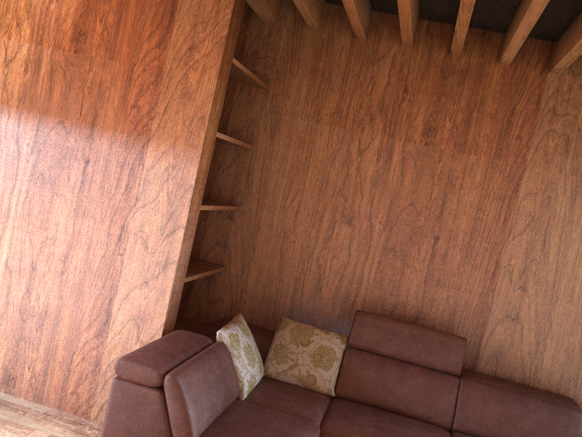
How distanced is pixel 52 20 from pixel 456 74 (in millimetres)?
2191

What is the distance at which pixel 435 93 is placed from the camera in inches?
139

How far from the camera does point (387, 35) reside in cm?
358

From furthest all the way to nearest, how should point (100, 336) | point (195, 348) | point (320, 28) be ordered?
point (320, 28) → point (100, 336) → point (195, 348)

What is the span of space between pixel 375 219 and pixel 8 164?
201 cm

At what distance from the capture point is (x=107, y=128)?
3.03m

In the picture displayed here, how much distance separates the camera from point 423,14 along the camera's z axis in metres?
3.45

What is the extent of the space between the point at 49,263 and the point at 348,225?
1.66m

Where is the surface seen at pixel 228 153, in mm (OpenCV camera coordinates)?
(-385, -401, 3785)

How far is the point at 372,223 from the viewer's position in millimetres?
3609

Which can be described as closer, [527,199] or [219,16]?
[219,16]

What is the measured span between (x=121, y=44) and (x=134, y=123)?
1.30 feet

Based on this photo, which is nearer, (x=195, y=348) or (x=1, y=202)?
(x=195, y=348)

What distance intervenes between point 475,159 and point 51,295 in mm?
2408

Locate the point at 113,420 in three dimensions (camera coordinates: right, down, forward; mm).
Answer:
(-699, 793, 2428)

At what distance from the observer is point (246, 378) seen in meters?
3.00

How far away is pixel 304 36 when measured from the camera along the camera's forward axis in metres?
3.68

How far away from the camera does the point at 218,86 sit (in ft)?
9.65

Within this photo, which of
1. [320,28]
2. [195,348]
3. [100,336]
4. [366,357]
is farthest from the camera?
[320,28]

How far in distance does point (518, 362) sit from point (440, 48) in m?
1.85

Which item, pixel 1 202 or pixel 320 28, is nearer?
pixel 1 202

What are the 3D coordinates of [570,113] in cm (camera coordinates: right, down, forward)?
(156, -58, 338)

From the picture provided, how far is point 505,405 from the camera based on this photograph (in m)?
3.16
